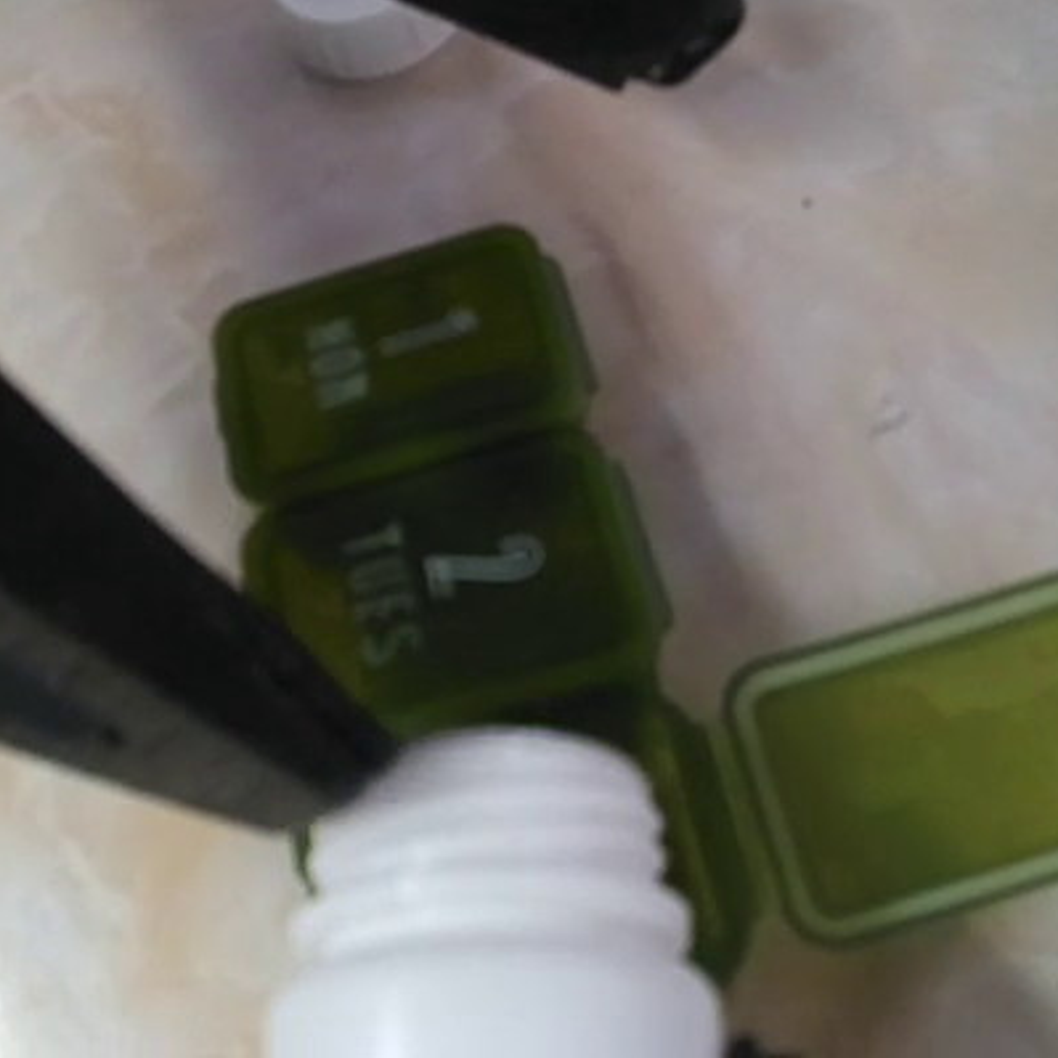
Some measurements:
| length estimate for the dark green container strip at pixel (420, 356) (centimeters) | 4.1 |
| viewer distance to the white bottle at pixel (491, 918) (centimeters) | 8.4 |
| farther object (the dark green container strip at pixel (420, 356) | the white cap at pixel (356, 35)) | white cap |
